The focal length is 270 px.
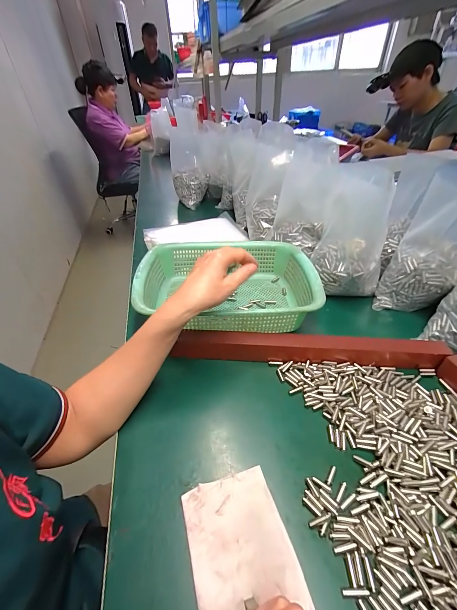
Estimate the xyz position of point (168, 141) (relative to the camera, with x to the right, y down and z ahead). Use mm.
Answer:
(-325, -885, 1454)

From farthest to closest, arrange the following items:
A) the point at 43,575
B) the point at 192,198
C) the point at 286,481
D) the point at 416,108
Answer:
1. the point at 416,108
2. the point at 192,198
3. the point at 286,481
4. the point at 43,575

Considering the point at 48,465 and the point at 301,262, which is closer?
the point at 48,465

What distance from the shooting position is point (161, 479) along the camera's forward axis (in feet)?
0.94

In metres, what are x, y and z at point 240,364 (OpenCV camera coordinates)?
(0.019, 0.090, 0.406)

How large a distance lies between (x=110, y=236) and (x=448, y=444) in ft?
9.06

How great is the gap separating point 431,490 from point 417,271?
1.049 ft

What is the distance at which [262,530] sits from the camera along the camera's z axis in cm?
25.1

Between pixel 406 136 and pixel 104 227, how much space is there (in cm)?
233.6

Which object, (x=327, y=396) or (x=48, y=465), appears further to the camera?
(x=327, y=396)

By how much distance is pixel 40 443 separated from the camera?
0.865 feet

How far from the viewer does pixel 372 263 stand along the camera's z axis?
0.48 m

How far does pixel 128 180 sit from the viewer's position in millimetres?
2098

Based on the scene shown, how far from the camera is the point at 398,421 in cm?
32.4

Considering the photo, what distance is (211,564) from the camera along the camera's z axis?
0.23m

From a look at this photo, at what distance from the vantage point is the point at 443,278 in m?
0.43

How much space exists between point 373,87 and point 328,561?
1614 mm

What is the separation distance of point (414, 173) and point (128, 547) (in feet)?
2.21

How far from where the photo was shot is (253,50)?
4.077 feet

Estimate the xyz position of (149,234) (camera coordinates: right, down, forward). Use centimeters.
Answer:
(-20.3, -18.1, 69.2)

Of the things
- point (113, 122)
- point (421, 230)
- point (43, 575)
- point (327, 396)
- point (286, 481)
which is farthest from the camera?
point (113, 122)

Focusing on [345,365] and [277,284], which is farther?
[277,284]

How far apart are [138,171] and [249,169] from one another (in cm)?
159.8
